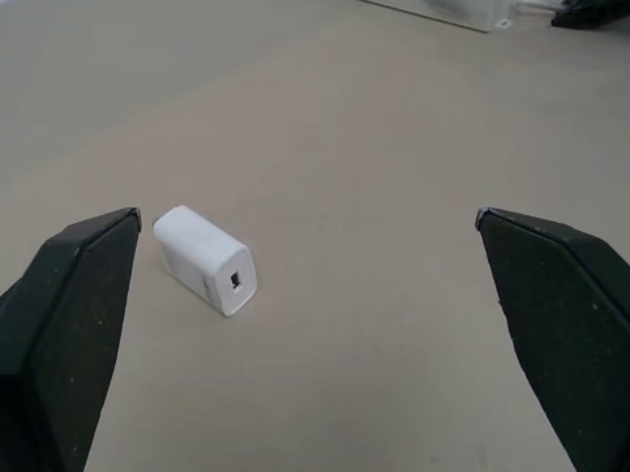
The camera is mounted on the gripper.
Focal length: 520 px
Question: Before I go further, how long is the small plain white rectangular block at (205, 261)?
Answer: Roughly 2.1 in at its longest.

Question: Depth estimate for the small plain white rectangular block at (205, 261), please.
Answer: It's 8.4 in away.

